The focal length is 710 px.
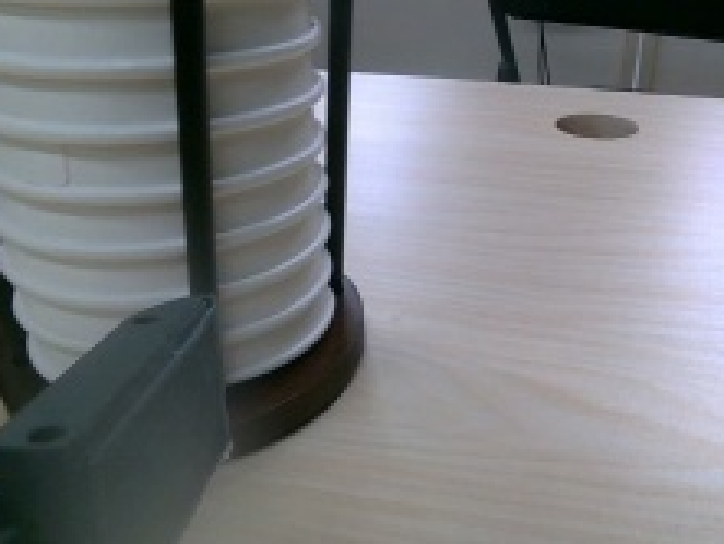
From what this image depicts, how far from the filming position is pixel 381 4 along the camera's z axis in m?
1.594

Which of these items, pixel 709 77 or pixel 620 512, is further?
pixel 709 77

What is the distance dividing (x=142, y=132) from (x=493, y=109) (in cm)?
33.6

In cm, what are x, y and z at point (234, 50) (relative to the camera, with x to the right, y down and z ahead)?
(-2.7, -4.8, 15.8)

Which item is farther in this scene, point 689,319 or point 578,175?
point 578,175

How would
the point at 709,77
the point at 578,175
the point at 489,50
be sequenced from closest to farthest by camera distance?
the point at 578,175 < the point at 709,77 < the point at 489,50

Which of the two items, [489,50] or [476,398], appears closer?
[476,398]

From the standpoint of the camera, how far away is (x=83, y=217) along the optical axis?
0.547 ft

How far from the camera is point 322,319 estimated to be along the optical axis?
0.210 m

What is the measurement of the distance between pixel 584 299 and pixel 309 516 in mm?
130

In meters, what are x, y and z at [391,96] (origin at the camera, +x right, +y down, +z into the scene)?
(0.021, -0.120, 0.490)

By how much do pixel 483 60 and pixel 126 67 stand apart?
151.1 cm

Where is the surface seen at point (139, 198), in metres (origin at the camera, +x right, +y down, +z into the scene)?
(-0.048, -0.016, 0.163)

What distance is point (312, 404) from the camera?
0.200 metres

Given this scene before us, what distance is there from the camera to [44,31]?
0.148 meters

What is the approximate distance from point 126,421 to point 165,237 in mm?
101

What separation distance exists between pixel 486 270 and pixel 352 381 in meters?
0.082

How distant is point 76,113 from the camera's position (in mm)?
155

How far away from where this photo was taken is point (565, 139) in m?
0.402

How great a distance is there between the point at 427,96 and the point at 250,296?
1.100ft

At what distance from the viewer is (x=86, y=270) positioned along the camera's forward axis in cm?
17.3

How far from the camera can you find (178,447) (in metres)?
0.087

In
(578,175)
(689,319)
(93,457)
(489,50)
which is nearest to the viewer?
(93,457)
